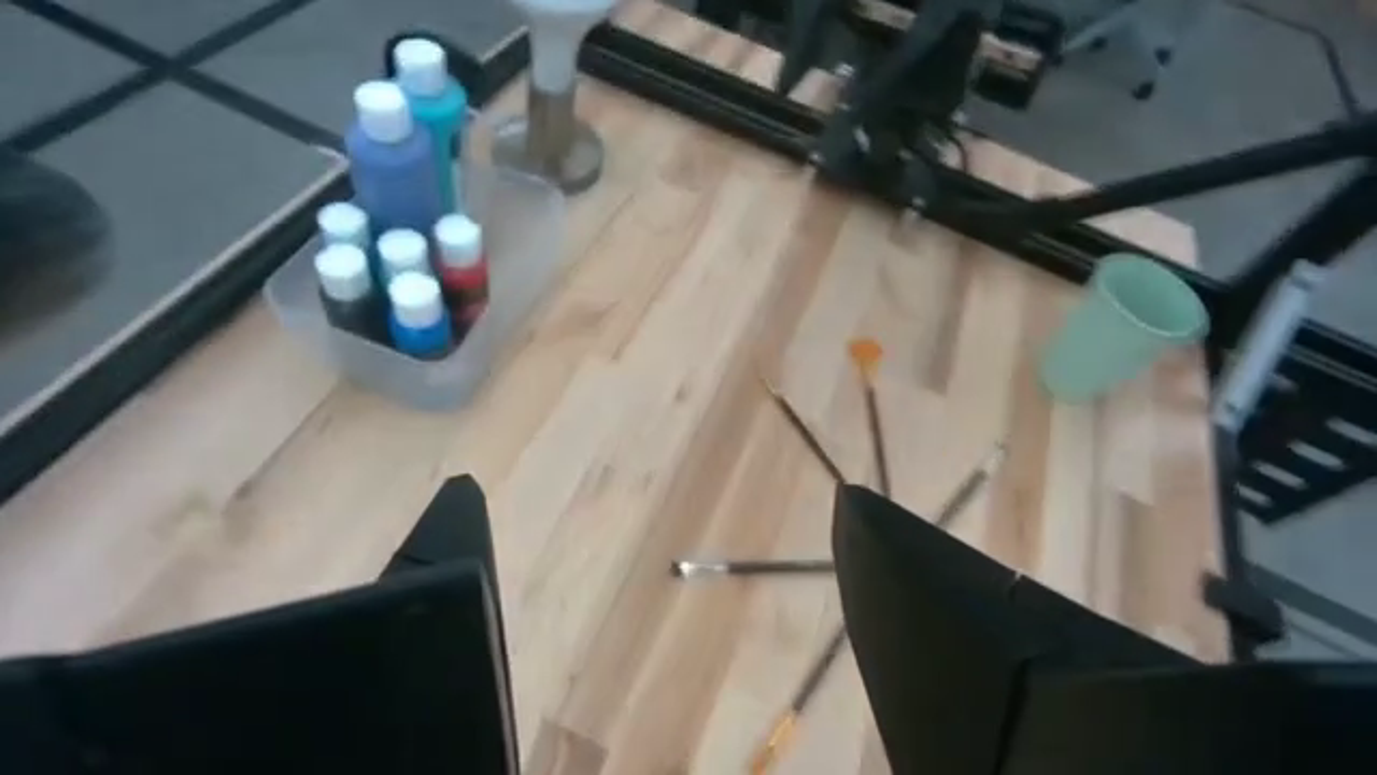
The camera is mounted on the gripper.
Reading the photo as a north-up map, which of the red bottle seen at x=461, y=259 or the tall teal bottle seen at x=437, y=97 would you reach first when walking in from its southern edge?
The red bottle.

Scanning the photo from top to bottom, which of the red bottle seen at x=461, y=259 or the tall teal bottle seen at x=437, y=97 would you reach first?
The tall teal bottle.

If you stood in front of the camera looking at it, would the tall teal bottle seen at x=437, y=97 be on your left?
No.

